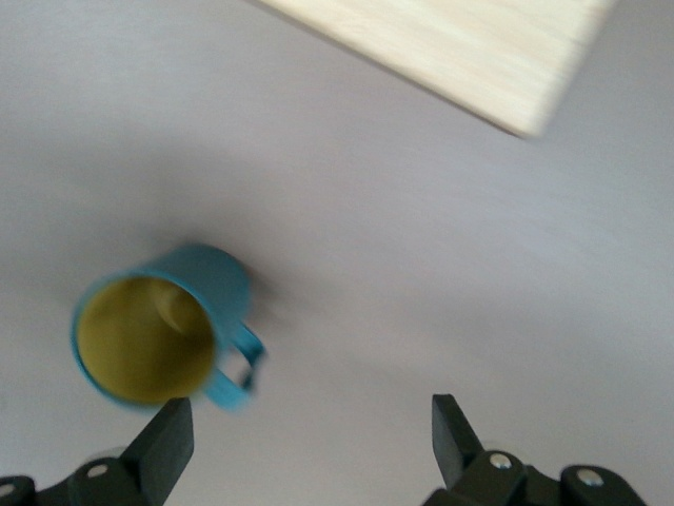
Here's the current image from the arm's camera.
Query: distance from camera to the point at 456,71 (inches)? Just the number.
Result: 10.5
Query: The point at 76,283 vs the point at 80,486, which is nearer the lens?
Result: point at 80,486
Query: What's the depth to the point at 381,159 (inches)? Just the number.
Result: 11.6
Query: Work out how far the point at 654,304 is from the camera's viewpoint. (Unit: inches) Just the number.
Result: 12.5
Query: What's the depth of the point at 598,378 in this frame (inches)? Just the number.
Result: 13.0
